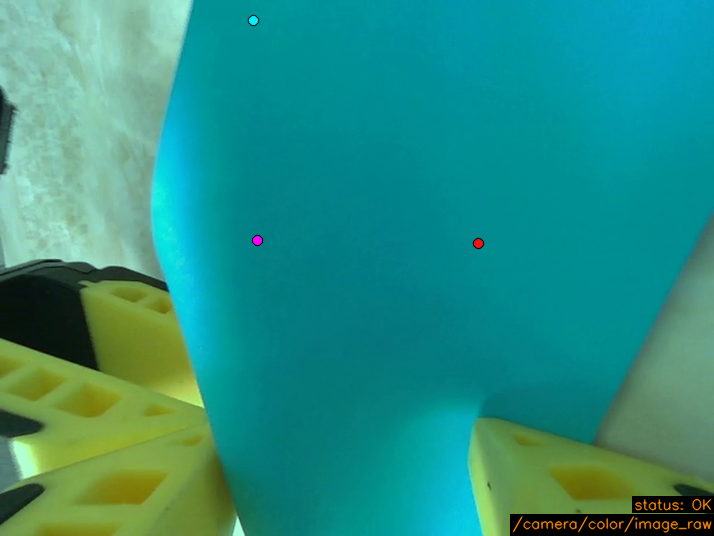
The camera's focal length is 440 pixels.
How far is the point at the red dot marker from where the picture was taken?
Approx. 0.075 m

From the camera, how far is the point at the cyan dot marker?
Approx. 0.065 m

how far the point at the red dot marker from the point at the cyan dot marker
Approx. 0.050 m

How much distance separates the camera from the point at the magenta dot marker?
Approx. 0.071 m

